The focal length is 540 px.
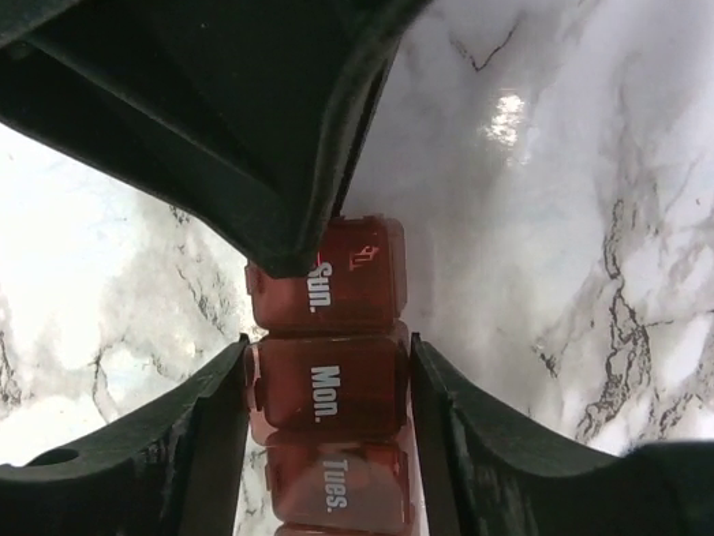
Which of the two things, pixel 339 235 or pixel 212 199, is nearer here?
pixel 212 199

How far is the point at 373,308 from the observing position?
0.132 m

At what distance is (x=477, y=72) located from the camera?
0.142 meters

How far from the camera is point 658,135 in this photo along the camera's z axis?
0.138 metres

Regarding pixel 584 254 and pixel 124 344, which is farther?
pixel 124 344

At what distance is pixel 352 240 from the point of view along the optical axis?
0.131 metres

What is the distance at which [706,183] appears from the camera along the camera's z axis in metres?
0.138

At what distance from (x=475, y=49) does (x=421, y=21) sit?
16 mm

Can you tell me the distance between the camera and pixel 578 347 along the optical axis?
0.491ft

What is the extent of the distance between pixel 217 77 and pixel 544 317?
0.109m

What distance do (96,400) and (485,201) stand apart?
0.467 feet

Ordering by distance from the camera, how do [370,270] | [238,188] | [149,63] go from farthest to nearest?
[370,270] → [238,188] → [149,63]

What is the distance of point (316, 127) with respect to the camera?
84 mm

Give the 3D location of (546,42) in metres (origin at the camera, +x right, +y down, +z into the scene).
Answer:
(0.049, -0.058, 0.139)

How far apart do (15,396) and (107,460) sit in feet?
0.468

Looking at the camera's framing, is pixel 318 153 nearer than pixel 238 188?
Yes

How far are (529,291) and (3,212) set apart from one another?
167 millimetres

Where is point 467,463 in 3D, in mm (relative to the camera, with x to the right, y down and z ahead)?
(16, 28, 75)

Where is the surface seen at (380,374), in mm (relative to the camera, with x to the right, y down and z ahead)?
(6, 26, 132)

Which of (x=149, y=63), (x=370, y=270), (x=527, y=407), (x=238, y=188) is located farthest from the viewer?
(x=527, y=407)

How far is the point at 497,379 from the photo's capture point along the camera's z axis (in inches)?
6.10

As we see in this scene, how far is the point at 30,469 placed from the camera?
6.5 centimetres
